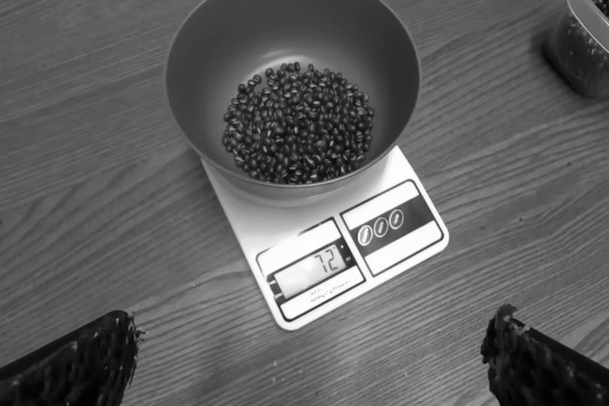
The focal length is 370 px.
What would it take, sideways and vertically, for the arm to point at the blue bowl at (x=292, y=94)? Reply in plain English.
That's 0.7 inches left and 0.7 inches up.

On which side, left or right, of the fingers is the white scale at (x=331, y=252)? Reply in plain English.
I'd say right.

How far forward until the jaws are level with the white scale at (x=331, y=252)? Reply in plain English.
Something like 6.6 inches.

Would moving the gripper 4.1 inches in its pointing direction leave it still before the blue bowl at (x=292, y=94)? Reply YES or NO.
YES.

